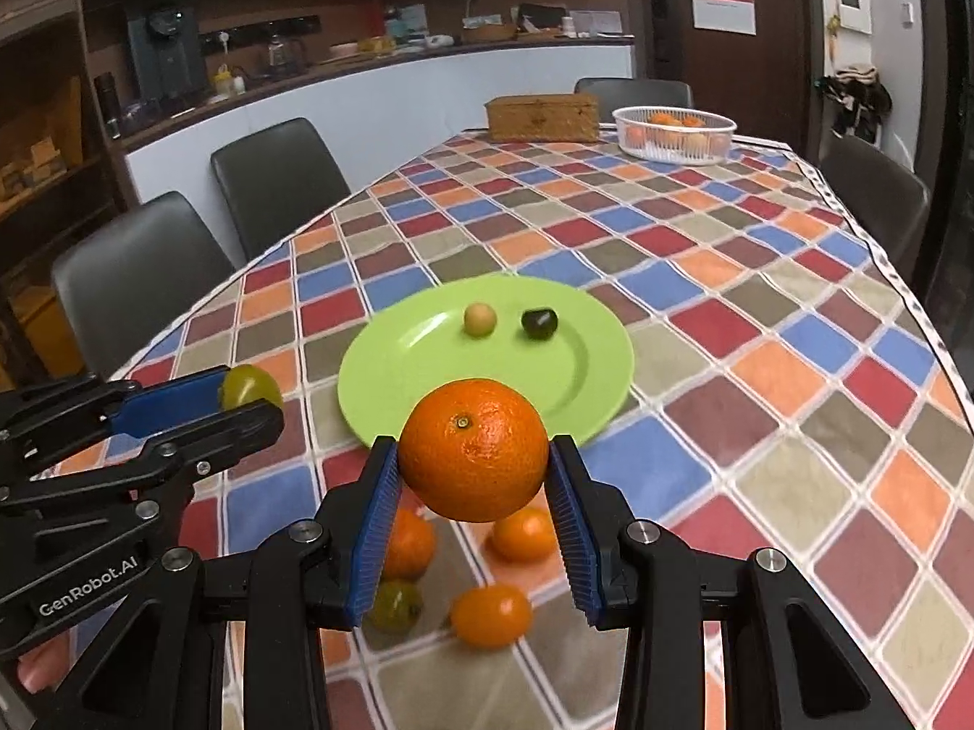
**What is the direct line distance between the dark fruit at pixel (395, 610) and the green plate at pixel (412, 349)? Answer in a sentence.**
It comes to 8.8 inches.

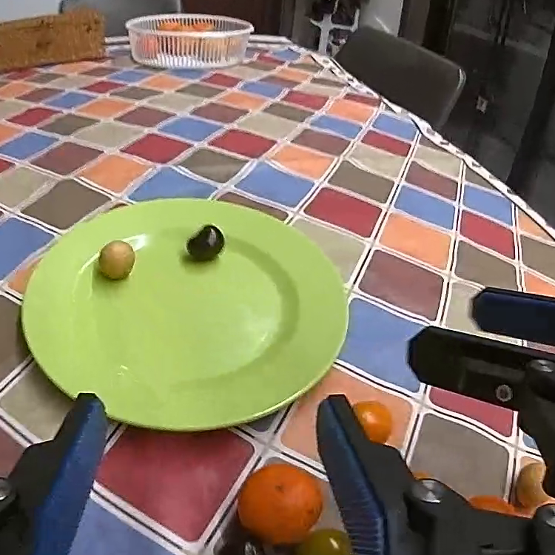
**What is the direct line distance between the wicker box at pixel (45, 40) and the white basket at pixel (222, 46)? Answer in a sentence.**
It comes to 14.3 inches.

